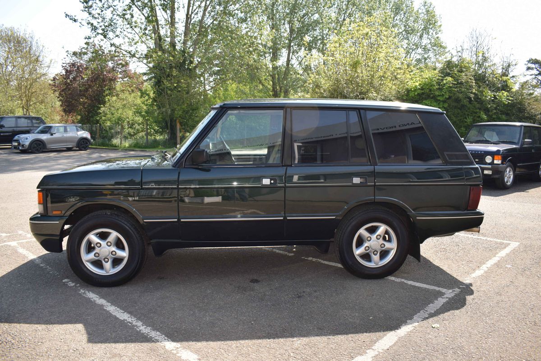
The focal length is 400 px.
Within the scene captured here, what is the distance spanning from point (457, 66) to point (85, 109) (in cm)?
2671

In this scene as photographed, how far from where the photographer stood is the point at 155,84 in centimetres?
2505

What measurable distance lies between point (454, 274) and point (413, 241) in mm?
685

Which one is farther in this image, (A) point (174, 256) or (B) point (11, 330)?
(A) point (174, 256)

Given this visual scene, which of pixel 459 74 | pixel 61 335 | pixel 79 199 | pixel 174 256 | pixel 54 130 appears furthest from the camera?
pixel 54 130

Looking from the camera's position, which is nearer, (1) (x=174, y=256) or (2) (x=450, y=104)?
(1) (x=174, y=256)

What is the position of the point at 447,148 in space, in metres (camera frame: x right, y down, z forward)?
(2.06, -0.37, 4.65)

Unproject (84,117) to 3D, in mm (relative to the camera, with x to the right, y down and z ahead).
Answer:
(-14904, -5064, 31969)

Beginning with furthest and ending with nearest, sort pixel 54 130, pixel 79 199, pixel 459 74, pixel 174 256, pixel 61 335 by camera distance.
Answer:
pixel 54 130, pixel 459 74, pixel 174 256, pixel 79 199, pixel 61 335

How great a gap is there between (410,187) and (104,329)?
3.41m

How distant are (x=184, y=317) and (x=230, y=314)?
425 millimetres

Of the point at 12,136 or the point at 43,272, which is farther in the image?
the point at 12,136

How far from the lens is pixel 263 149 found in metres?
4.43

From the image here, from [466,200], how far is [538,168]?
10.3m

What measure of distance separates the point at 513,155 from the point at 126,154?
59.9 feet

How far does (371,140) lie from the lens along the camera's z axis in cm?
457

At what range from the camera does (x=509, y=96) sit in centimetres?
1945

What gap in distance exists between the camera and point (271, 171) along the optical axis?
436 cm

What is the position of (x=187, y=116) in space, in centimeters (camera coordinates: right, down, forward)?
(-550, -424, 2659)

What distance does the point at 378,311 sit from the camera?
3.82m

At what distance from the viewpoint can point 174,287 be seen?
4.36m

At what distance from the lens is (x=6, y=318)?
361 centimetres

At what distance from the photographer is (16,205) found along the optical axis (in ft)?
27.7
